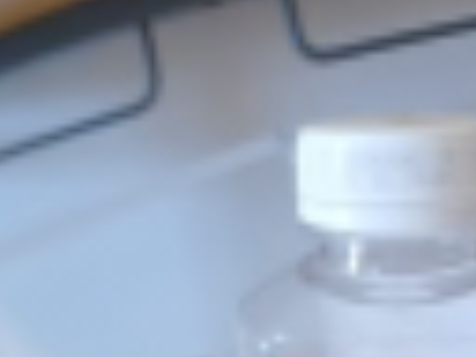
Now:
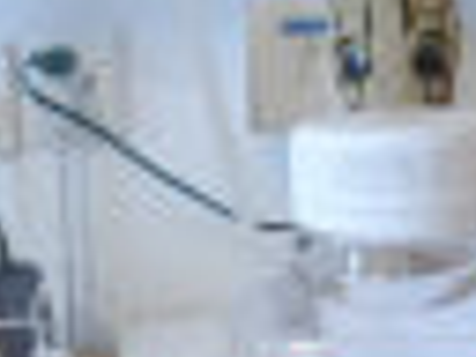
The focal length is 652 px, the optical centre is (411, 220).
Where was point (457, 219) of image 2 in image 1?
moved
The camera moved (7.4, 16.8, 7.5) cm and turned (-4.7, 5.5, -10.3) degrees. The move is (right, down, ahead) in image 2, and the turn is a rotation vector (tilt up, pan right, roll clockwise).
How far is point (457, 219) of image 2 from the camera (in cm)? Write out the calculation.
Match in image 1: it moved, so can't triangulate
Estimated depth ≈ 10.1 cm
